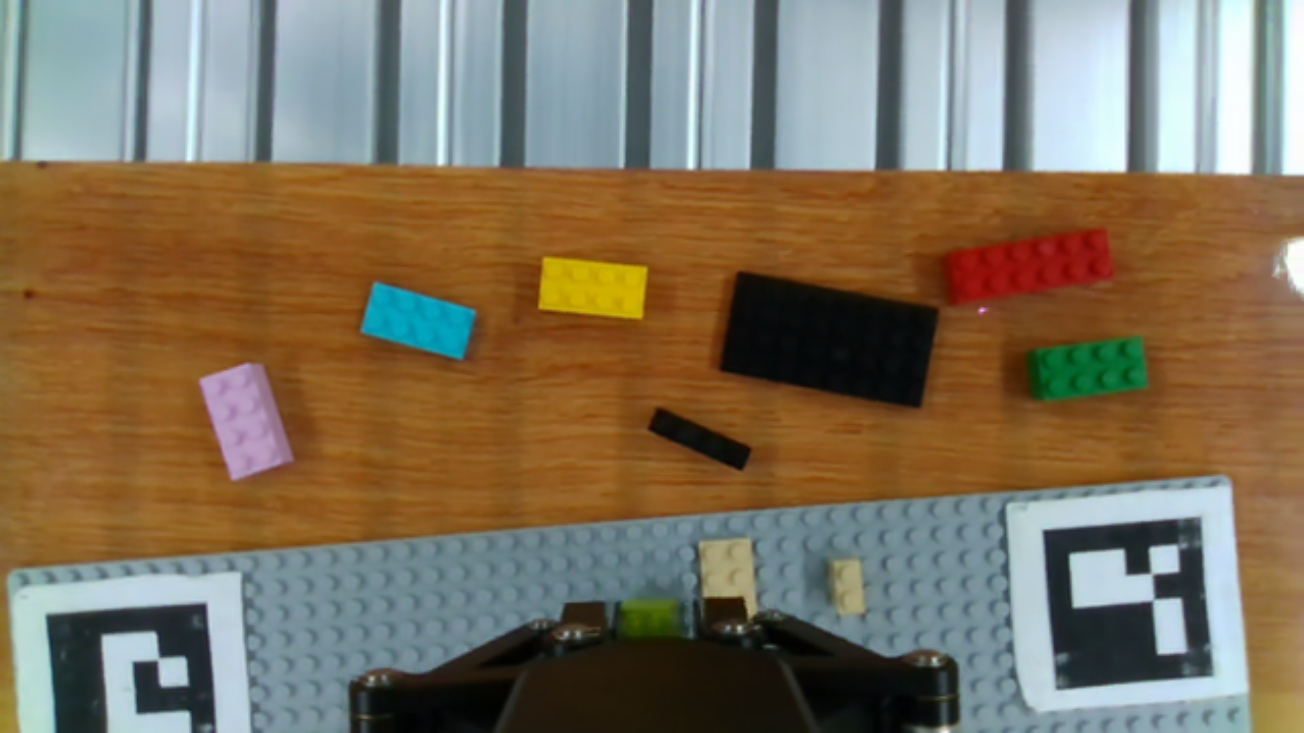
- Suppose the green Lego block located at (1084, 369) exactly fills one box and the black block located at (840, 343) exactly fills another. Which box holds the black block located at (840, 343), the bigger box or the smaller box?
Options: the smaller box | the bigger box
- the bigger box
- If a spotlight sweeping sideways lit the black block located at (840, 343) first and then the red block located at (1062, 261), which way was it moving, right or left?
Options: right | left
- right
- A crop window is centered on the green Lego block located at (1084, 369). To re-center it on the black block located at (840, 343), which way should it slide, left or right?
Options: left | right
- left
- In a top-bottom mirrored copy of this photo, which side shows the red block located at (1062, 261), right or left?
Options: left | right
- right
